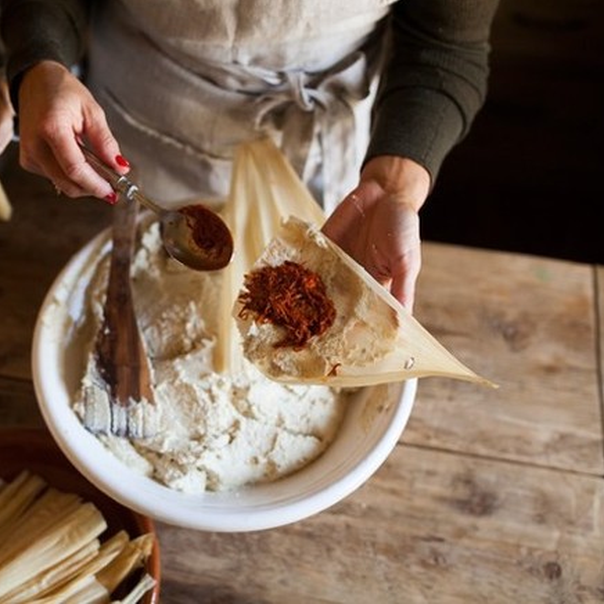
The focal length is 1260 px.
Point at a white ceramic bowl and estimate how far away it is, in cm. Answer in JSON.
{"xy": [204, 509], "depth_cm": 98.7}
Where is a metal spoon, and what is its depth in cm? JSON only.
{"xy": [178, 225], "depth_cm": 105.0}
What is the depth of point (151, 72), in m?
1.187
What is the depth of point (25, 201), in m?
1.319
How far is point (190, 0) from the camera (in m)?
1.069
